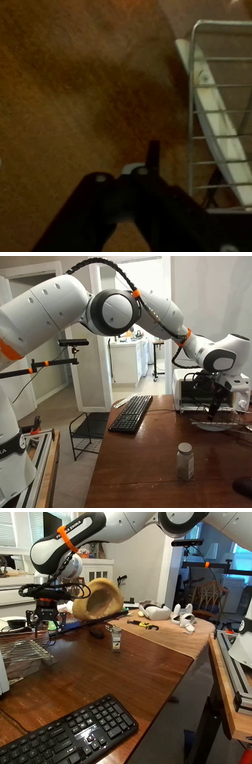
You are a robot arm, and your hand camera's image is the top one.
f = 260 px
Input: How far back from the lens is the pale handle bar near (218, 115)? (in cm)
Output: The pale handle bar near (218, 115) sits about 20.6 centimetres away.
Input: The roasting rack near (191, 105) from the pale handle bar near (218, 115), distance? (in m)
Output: Close to 0.024 metres.
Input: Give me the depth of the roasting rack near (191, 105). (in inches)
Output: That's 8.4 inches.
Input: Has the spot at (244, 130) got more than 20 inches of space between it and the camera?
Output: nope
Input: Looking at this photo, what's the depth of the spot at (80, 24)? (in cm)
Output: Around 24.0 centimetres.
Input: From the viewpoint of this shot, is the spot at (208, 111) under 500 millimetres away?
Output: yep
